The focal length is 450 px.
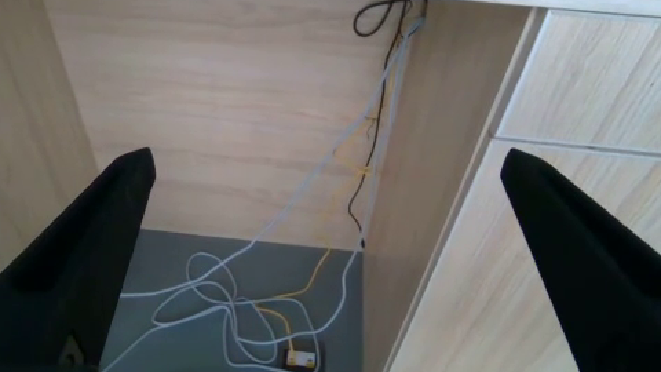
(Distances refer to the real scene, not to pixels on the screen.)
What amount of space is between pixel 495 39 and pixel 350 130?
23.38 inches

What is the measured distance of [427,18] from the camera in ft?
2.579

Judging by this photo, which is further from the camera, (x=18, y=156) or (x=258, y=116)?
(x=258, y=116)

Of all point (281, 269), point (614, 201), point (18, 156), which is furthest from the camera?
point (281, 269)

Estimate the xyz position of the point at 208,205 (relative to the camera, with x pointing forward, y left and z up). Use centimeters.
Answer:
(123.7, 33.3, -5.5)

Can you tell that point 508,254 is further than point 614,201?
Yes

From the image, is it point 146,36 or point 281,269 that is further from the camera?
point 281,269

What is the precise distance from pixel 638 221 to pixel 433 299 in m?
0.265

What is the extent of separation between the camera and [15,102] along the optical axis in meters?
0.828

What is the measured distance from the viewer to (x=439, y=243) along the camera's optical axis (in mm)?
590

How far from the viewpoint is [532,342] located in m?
0.727

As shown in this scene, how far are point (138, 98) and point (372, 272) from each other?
669mm

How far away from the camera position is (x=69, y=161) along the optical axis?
1026 millimetres

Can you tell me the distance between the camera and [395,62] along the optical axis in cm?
91.1

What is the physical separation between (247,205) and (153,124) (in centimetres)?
32.6

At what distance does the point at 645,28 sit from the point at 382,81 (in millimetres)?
583

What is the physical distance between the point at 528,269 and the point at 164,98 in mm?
806

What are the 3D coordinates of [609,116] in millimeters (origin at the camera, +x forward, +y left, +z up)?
(447, -260, 65)

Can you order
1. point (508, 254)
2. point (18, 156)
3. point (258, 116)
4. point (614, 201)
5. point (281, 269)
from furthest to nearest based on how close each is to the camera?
1. point (281, 269)
2. point (258, 116)
3. point (18, 156)
4. point (508, 254)
5. point (614, 201)

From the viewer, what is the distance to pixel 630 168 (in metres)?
0.489

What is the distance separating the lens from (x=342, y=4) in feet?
2.833

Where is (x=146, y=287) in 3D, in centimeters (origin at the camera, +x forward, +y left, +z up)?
(119.6, 49.0, -27.1)

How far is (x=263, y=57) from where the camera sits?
0.936m
